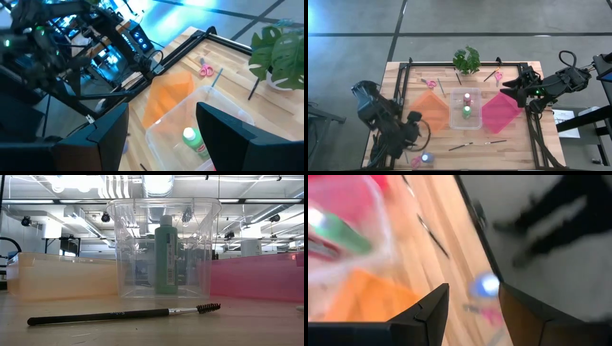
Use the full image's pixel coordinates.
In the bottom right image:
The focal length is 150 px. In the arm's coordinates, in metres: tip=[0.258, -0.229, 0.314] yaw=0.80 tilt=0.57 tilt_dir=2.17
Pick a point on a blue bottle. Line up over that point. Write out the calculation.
Blue bottle: pixel (485, 285)
Spot straight below the gripper: (451, 292)
Error right in the image ≈ 0.092 m
Error up in the image ≈ 0.019 m
Image right, in the arm's axes = (cos(yaw), sin(yaw)) = (cos(0.80), sin(0.80)) = (0.697, 0.717)
Image up, in the arm's axes = (-sin(yaw), cos(yaw)) = (-0.717, 0.697)
Move = error right * image right + error up * image up = 0.092 * (0.697, 0.717) + 0.019 * (-0.717, 0.697) = (0.051, 0.079) m
New position = tip + move = (0.258, -0.229) + (0.051, 0.079) = (0.309, -0.150) m
Length of the move = sqrt(0.051^2 + 0.079^2) = 0.094 m
Lined up to begin with (within 0.02 m)? 0.094 >= 0.02, so no
